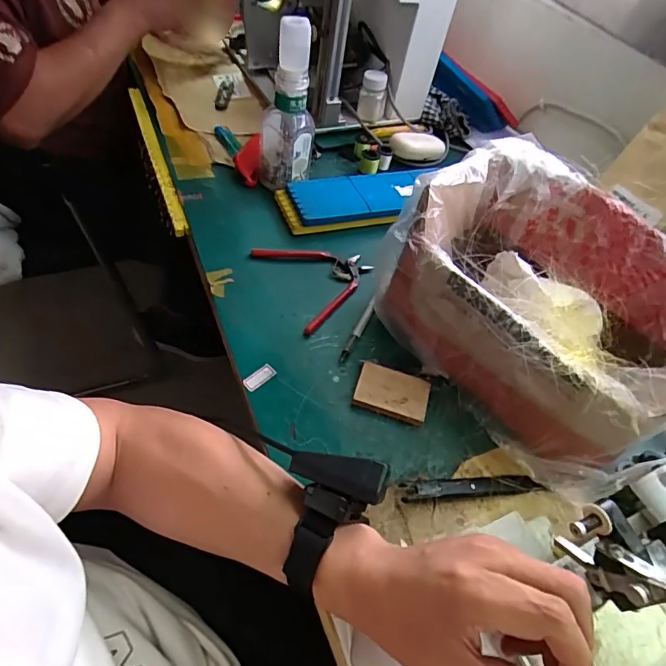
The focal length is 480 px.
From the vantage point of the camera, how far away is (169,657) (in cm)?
38.5

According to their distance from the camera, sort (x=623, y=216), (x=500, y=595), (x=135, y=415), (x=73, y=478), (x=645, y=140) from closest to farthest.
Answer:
(x=500, y=595) < (x=73, y=478) < (x=135, y=415) < (x=623, y=216) < (x=645, y=140)

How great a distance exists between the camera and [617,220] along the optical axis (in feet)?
1.524

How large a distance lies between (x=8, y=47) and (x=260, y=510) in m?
0.608

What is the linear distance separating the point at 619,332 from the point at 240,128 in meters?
0.590

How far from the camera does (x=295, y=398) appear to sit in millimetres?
468

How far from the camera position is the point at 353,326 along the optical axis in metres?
0.523

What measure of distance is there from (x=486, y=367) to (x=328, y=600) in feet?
0.752

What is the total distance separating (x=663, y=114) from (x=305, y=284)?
1.601ft

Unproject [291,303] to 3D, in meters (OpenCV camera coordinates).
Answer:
(-0.047, -0.033, 0.540)

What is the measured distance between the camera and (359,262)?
590 mm

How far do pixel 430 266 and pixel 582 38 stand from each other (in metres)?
0.641

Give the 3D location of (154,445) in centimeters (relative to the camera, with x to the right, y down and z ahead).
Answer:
(-13.7, 8.6, 36.7)

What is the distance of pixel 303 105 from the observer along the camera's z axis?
584 millimetres

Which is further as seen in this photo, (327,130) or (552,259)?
(327,130)

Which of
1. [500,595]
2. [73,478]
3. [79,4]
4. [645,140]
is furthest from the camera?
[79,4]

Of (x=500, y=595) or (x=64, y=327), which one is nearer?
(x=500, y=595)

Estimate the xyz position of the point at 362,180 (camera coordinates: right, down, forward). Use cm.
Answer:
(4.1, -21.6, 67.7)

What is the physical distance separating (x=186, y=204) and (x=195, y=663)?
0.489m

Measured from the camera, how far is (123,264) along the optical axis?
3.011 ft

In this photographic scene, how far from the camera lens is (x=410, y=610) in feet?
0.922

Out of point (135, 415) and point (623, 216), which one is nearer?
point (135, 415)

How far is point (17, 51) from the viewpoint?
56.5 cm
